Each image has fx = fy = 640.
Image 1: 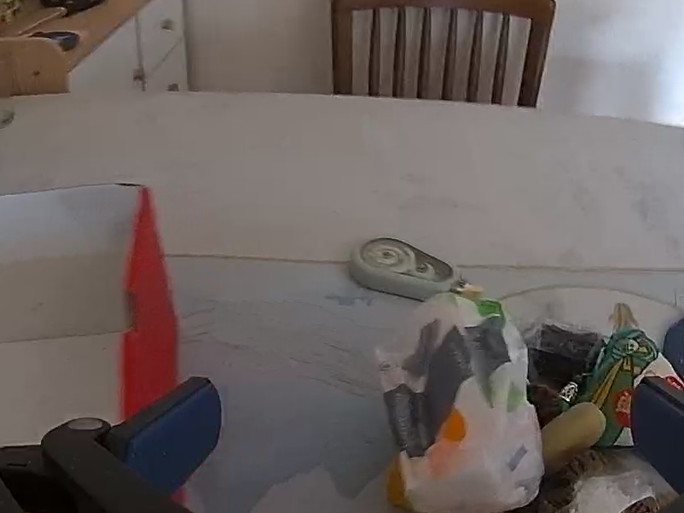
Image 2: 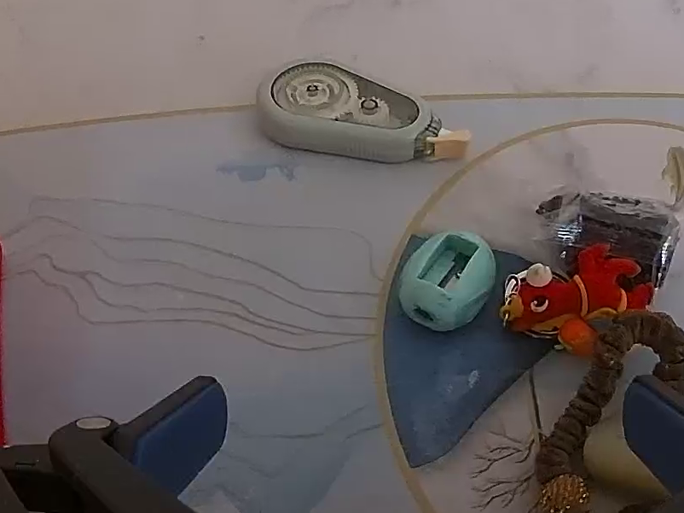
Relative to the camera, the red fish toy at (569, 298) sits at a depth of 0.21 meters.
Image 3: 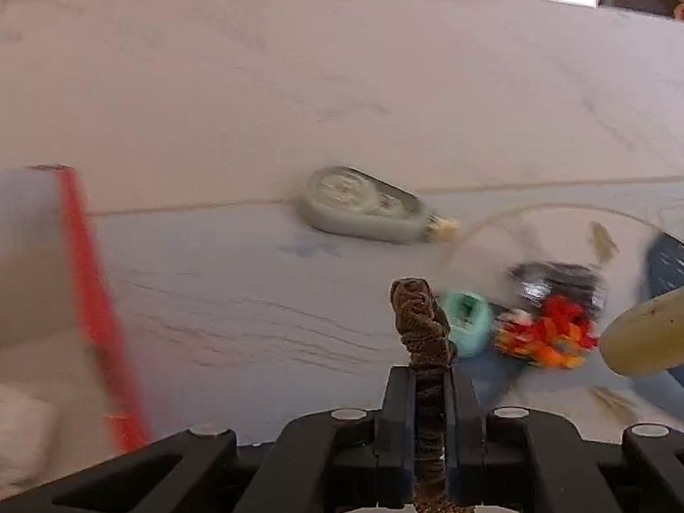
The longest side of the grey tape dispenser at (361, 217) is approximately 0.09 meters.
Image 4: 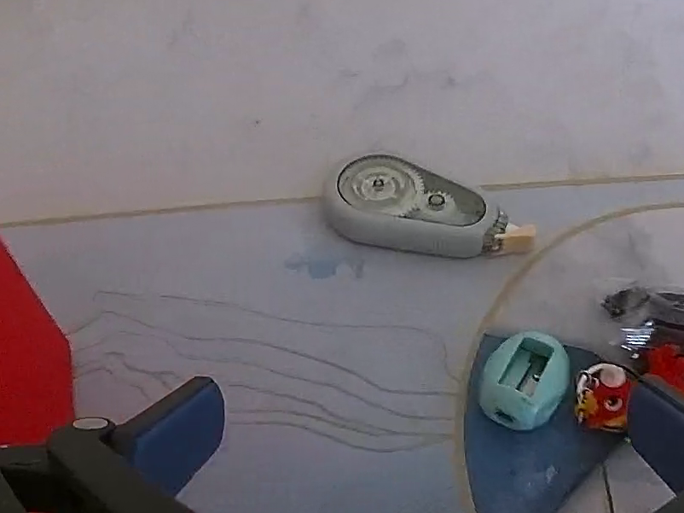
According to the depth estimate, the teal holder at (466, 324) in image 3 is 0.33 meters from the camera.
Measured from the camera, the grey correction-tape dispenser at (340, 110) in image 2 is 0.27 meters away.
